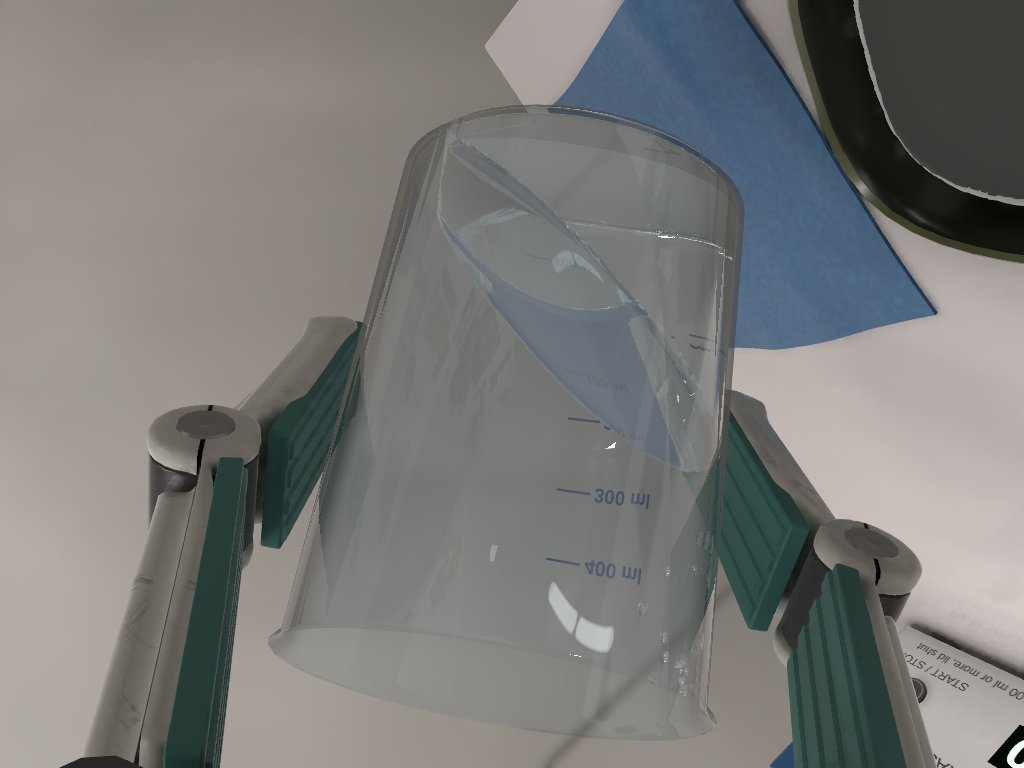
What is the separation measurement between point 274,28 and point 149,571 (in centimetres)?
95.6

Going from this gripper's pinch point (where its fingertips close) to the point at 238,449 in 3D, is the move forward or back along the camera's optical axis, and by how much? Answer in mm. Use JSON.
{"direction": "back", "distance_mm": 54}

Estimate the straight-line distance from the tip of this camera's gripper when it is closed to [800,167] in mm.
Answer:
137

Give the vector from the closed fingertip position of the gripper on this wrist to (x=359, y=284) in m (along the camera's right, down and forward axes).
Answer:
(-0.196, -0.135, 0.789)

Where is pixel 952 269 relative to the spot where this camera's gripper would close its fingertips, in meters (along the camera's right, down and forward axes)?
(0.123, -0.043, 0.049)

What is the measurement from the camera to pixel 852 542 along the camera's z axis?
0.13 m

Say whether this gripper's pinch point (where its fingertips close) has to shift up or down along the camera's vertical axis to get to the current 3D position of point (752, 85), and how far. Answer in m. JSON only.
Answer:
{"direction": "up", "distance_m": 0.102}

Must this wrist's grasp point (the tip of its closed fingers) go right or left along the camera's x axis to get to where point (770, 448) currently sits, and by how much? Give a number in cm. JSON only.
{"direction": "right", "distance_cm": 4.9}

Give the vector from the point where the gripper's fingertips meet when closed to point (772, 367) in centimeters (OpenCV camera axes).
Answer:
(11.3, -1.8, 17.2)

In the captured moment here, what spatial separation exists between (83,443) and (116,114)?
0.38 metres

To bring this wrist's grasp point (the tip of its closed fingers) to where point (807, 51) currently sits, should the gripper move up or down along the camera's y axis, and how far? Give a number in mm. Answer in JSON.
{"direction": "up", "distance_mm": 91}

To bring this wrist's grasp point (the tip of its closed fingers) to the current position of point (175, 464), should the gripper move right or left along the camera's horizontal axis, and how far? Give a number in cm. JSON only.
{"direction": "left", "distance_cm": 5.5}

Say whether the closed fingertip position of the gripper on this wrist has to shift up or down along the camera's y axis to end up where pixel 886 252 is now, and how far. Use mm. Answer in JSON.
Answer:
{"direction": "up", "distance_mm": 51}

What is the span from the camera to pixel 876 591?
118mm

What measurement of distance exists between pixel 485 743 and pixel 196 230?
771 millimetres

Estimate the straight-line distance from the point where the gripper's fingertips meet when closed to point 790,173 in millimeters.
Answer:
139

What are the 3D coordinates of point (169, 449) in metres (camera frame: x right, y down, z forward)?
(-0.051, 0.010, 0.115)

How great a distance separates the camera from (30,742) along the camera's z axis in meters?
0.88

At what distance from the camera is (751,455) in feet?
0.51

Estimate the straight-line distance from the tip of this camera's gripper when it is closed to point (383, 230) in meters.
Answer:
0.84
